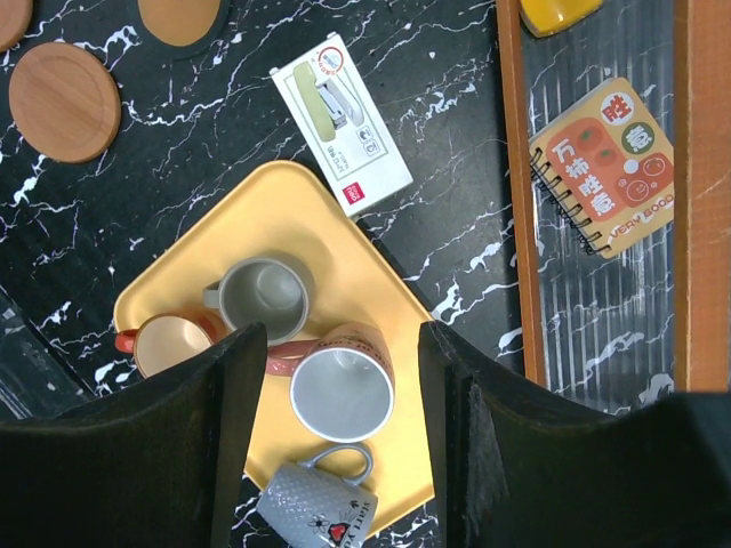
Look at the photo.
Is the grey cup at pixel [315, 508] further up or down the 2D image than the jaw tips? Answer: Down
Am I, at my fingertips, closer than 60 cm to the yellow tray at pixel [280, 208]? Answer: Yes
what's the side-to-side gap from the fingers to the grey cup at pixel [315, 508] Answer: Left: 3.2 cm
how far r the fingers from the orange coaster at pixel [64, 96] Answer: 34.3 cm
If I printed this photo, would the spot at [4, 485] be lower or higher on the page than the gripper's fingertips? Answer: Lower
